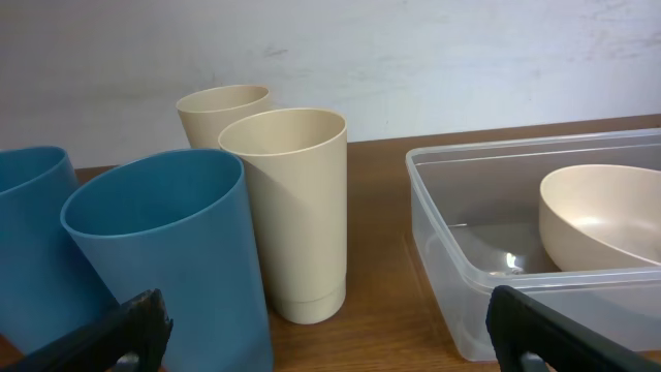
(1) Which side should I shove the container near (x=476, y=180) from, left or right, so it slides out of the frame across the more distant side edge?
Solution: right
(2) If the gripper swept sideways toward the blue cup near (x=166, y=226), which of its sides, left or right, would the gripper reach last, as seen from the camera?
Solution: left
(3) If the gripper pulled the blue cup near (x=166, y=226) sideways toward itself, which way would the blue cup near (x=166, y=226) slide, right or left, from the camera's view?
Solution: right
